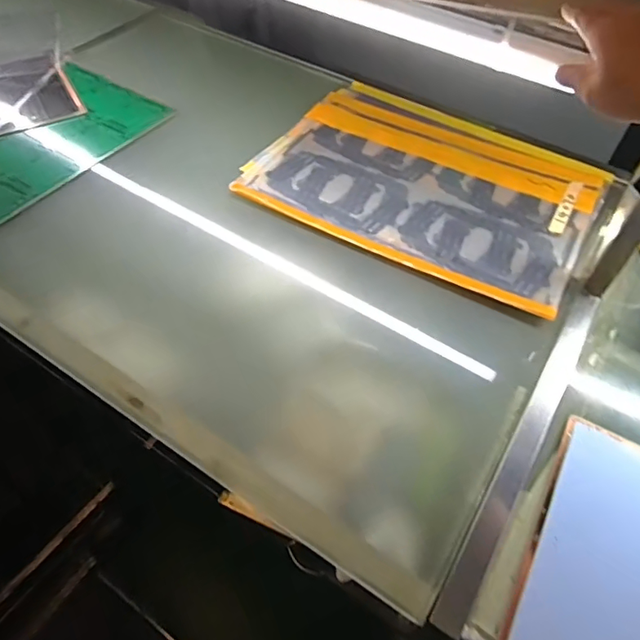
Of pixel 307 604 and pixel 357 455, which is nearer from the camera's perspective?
pixel 357 455

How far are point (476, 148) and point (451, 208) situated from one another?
0.595 ft

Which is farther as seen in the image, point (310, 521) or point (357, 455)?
point (357, 455)

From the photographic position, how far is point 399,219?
0.791 metres

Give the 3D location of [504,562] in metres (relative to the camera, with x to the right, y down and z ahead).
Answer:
(0.183, 0.241, 0.510)

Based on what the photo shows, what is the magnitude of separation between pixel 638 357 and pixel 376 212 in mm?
412

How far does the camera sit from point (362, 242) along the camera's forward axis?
2.429ft

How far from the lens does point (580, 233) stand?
0.781m

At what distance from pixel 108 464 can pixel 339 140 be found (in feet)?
2.551

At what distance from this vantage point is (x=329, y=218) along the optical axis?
2.554 feet

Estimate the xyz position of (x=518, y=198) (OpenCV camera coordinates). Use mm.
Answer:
(322, -196, 831)

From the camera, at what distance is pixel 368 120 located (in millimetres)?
929

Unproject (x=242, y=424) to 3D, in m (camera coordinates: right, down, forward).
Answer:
(-0.092, 0.125, 0.610)

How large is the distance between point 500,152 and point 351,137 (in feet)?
0.868

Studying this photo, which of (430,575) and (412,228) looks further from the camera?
(412,228)

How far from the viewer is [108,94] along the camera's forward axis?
0.954 metres

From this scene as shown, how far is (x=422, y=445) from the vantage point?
601mm

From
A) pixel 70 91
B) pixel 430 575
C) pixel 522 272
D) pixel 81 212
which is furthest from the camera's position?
pixel 70 91

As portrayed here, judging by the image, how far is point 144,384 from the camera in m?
0.616

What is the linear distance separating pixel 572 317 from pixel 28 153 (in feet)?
2.880

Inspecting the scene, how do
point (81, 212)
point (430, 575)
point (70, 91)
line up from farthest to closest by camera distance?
point (70, 91) → point (81, 212) → point (430, 575)

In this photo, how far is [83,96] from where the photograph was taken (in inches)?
37.46

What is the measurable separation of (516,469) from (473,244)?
0.344 m
